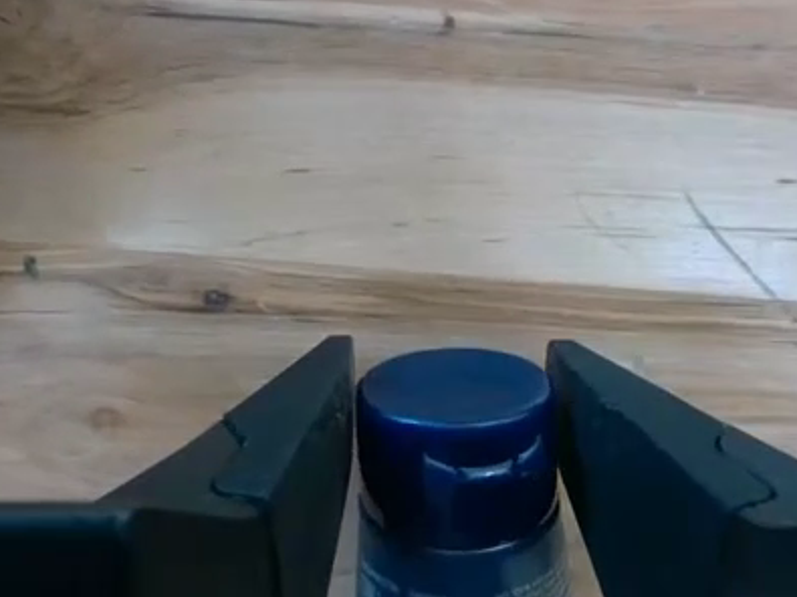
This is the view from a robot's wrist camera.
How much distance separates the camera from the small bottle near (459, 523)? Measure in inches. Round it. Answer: It's 3 inches away.
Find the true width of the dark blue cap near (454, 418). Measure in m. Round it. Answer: Around 0.03 meters, I'd say.
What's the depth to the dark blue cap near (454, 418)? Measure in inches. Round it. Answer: It's about 3 inches away.
